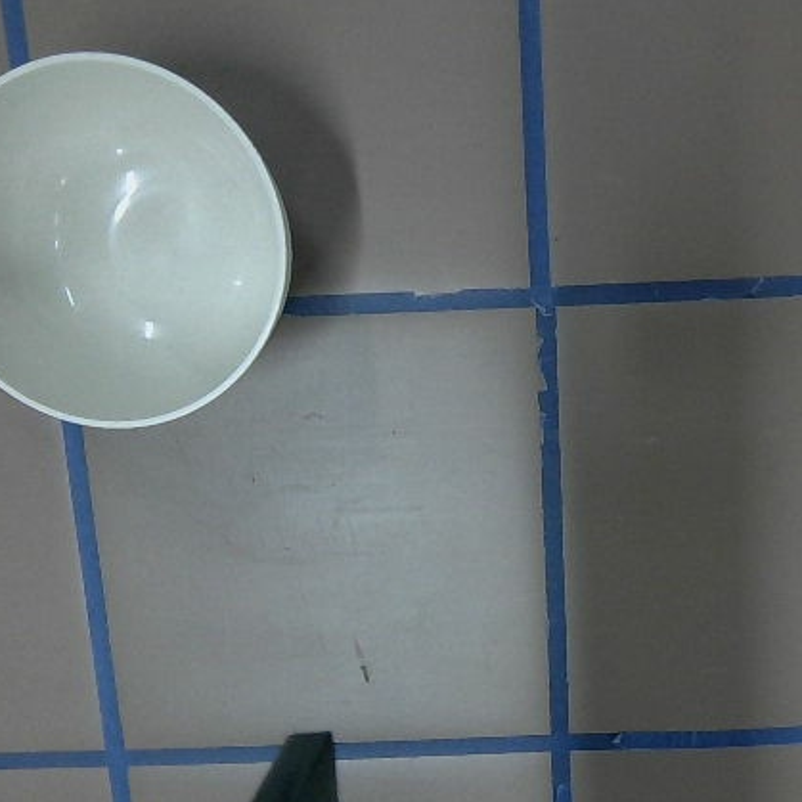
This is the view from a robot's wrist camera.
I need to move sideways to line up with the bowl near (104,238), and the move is 22.3 centimetres left.
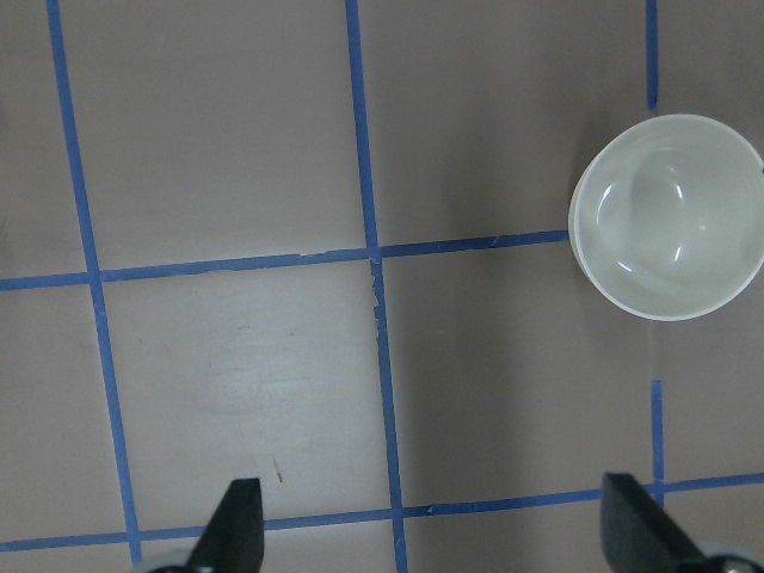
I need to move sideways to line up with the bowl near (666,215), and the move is 21.9 centimetres right.
